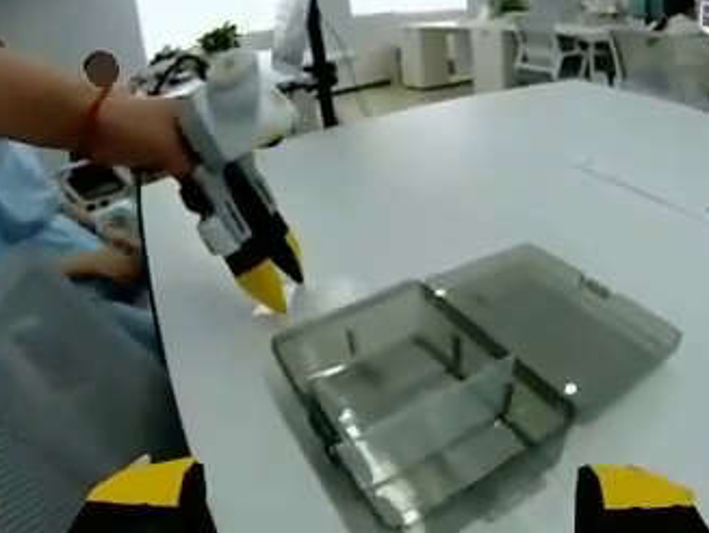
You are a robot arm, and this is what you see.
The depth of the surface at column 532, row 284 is 13.4in.
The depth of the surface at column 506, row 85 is 139.2in.
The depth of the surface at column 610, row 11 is 123.3in.
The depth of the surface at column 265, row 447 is 10.9in.
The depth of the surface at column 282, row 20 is 39.3in.
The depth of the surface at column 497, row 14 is 147.8in.
